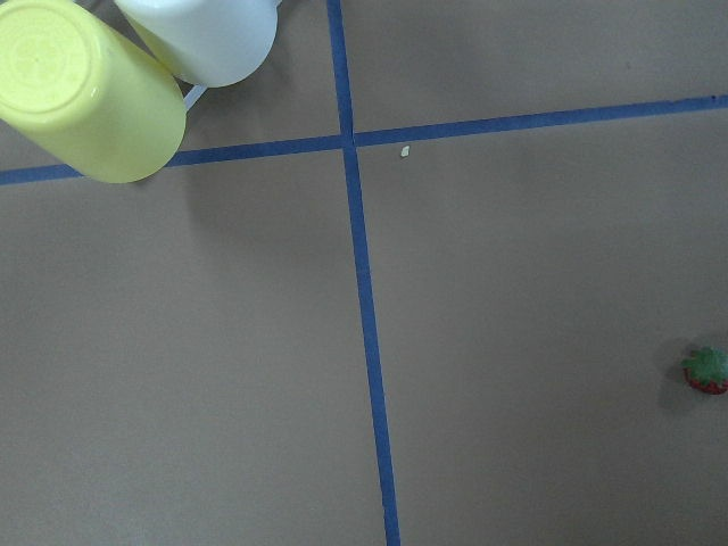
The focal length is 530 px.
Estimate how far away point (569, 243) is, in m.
0.376
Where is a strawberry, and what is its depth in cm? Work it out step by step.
Location: (706, 366)
Opposite edges: (704, 347), (704, 391)
Apparent size = 391 − 347 = 44 px
True size ≈ 3.0 cm
Distance from the camera = focal length × true size / apparent size = 530 × 3.0 / 44 = 36.1 cm
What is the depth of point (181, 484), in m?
0.372
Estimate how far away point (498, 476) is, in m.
0.377
